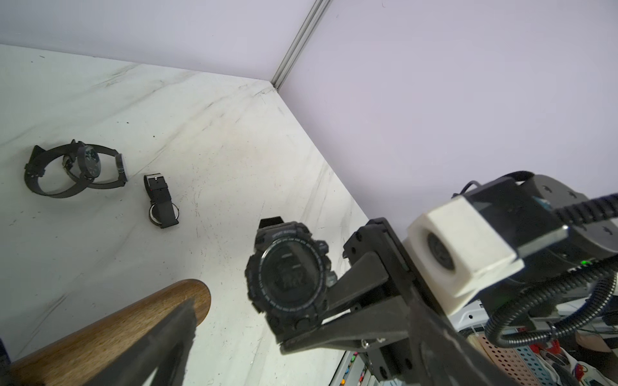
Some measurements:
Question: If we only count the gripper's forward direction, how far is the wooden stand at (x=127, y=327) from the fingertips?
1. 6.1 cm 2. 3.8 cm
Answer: 1.

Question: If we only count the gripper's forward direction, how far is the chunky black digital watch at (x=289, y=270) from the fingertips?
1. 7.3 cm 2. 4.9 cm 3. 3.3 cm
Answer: 3.

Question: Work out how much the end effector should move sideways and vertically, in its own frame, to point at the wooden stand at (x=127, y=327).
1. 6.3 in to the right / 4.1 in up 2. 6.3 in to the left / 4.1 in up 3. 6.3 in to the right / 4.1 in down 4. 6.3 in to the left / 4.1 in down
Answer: 4.

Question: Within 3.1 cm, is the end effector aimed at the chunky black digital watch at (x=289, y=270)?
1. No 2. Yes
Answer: 2.

